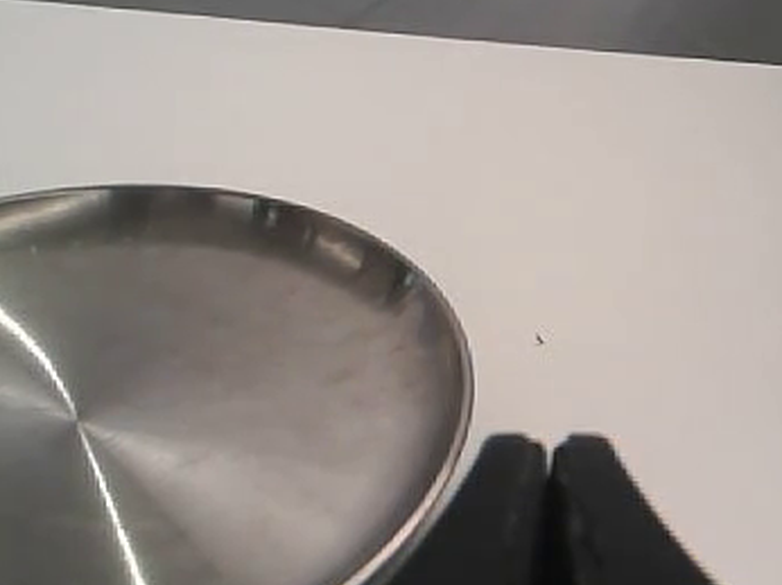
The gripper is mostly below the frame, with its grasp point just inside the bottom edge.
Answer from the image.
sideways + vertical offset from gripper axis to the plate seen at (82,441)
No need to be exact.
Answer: left: 14 cm / down: 10 cm
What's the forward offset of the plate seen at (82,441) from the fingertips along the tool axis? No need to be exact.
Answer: 21 cm
